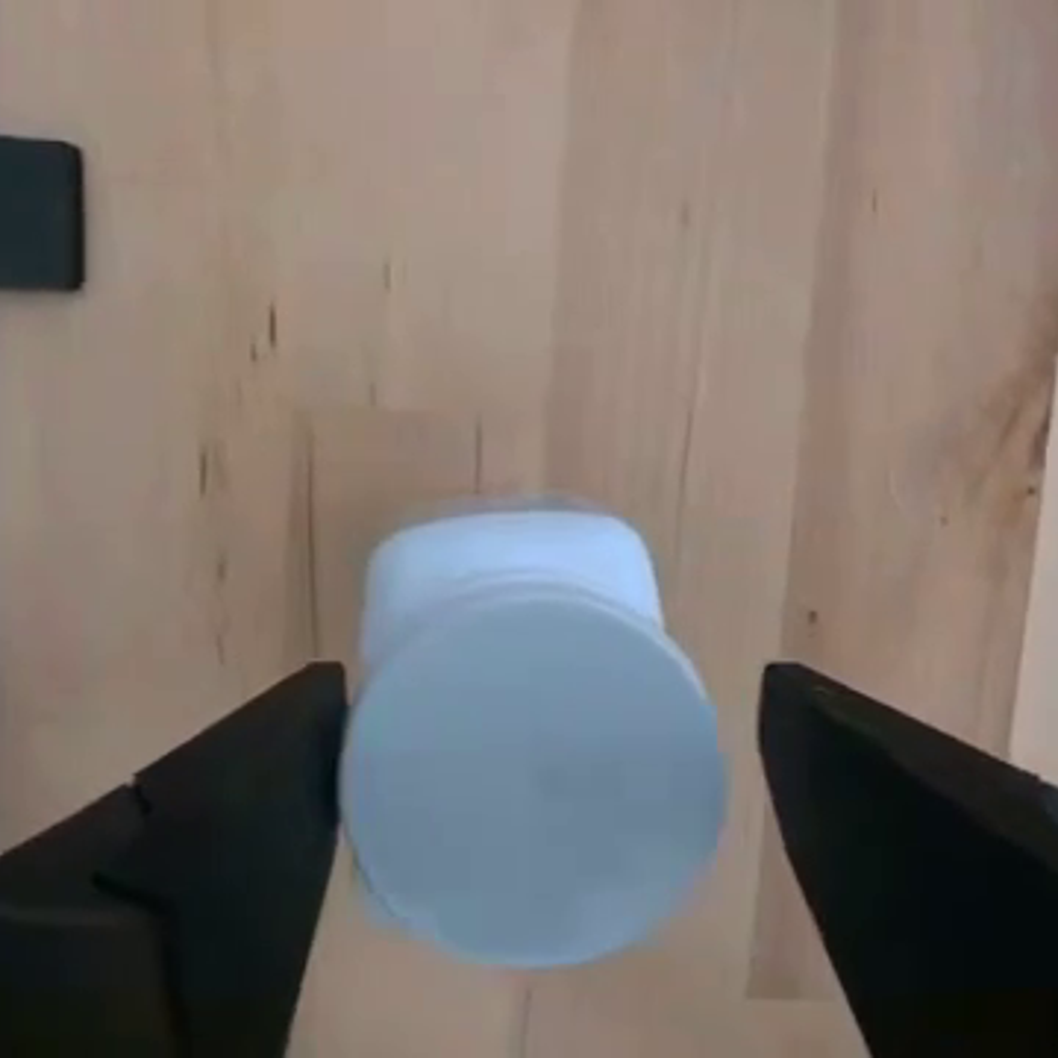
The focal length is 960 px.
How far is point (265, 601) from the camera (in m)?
0.176
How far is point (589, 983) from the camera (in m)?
0.185
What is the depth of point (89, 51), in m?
0.165
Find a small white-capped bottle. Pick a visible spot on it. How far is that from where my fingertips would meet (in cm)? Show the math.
Where the fingertips would meet: at (566, 699), depth: about 10.9 cm
Small white-capped bottle: at (527, 750), depth: about 9.1 cm
Ahead = object depth - fingertip depth = 9.1 - 10.9 = -1.8 cm
Right of the fingertips: about -0.5 cm
Down from the fingertips: about 0.2 cm
Distance = sqrt(ahead^2 + right^2 + down^2) = sqrt((-1.8)^2 + (-0.5)^2 + 0.2^2) = 1.9 cm
